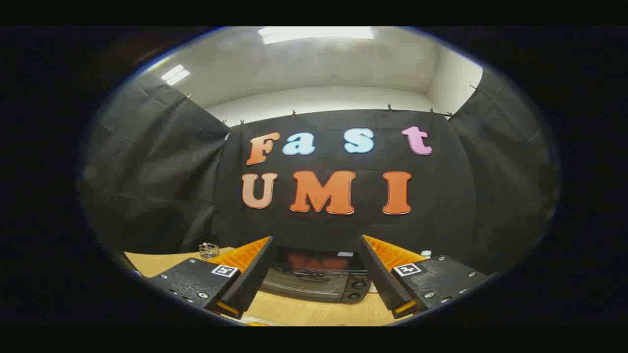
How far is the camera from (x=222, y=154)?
1082 mm

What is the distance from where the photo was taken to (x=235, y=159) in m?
1.062

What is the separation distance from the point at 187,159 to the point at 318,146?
881mm

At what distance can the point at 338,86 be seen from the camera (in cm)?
196.9

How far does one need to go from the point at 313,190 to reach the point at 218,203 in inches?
28.12

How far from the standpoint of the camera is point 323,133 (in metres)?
0.980

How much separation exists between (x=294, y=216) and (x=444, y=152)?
3.478 ft

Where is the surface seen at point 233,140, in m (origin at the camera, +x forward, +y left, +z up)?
(1.108, 0.673, 0.383)

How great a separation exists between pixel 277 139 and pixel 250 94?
1835 mm

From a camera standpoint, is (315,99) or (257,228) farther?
(315,99)

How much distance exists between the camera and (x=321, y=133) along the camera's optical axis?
0.984 m

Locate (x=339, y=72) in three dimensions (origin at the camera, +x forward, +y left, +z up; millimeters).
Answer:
(1698, -284, 1758)

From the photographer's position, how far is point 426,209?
0.744 metres

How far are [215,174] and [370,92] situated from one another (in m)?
2.222

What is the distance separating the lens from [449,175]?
0.745 m

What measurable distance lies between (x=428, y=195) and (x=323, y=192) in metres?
0.611

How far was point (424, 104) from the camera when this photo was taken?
1.727 m

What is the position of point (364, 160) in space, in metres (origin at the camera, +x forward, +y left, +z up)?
(0.883, -0.260, 0.147)

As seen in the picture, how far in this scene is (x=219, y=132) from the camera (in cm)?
107.2

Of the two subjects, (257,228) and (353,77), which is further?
(353,77)
